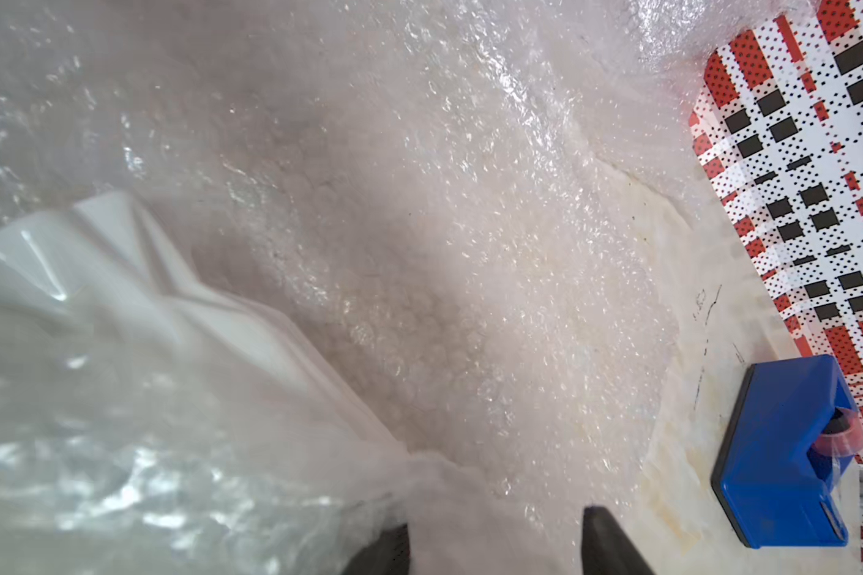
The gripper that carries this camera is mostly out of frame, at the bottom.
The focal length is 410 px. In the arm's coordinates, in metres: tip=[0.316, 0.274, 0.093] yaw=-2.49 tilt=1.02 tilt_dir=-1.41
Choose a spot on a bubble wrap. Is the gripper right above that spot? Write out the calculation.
Bubble wrap: pixel (470, 238)
Where the gripper would land: (361, 525)
Offset right in the image ≈ 0.039 m
Offset up in the image ≈ 0.127 m
Image right, in the arm's axes = (cos(yaw), sin(yaw)) = (cos(-2.49), sin(-2.49)) = (-0.795, -0.606)
Image up, in the arm's axes = (-sin(yaw), cos(yaw)) = (0.606, -0.795)
Move = offset right * image right + offset up * image up = 0.039 * (-0.795, -0.606) + 0.127 * (0.606, -0.795) = (0.046, -0.125) m
New position = tip + move = (0.316, 0.274) + (0.046, -0.125) = (0.362, 0.149) m
Length of the move = sqrt(0.046^2 + (-0.125)^2) = 0.133 m
Lined up (within 0.02 m)? 0.133 >= 0.02, so no
